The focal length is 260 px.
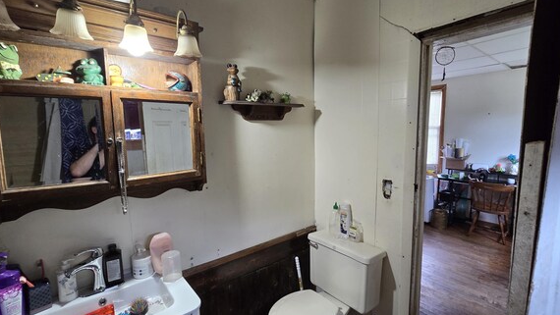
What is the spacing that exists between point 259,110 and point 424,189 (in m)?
1.07

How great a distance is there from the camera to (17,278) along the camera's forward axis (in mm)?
940

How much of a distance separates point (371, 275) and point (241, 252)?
0.78 m

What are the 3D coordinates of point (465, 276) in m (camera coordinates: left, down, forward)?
(-1.84, 1.18, 2.56)

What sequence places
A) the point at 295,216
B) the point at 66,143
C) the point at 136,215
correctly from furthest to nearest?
the point at 295,216 → the point at 136,215 → the point at 66,143

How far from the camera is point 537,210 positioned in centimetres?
53

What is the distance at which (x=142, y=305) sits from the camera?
1148 millimetres

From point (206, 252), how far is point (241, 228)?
24 cm

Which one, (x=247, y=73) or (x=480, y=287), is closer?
(x=247, y=73)

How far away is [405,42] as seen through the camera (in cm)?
137

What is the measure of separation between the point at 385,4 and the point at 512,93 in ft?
11.2

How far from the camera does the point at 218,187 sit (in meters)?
1.52

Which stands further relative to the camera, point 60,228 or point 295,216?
point 295,216

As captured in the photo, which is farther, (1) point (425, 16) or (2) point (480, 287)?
(2) point (480, 287)

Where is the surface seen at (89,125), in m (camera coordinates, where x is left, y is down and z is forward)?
(0.76, -0.13, 1.06)

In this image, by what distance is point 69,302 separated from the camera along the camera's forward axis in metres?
1.08

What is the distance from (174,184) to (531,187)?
4.20 ft

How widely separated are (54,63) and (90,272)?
35.1 inches

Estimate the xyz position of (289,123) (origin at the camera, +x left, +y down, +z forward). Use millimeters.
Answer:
(-66, -238, 1799)

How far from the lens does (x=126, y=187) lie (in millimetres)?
1117

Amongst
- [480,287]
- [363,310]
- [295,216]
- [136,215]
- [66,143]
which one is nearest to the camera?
[66,143]

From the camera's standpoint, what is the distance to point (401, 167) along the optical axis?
4.69ft

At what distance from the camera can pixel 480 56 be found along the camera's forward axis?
2.96 m
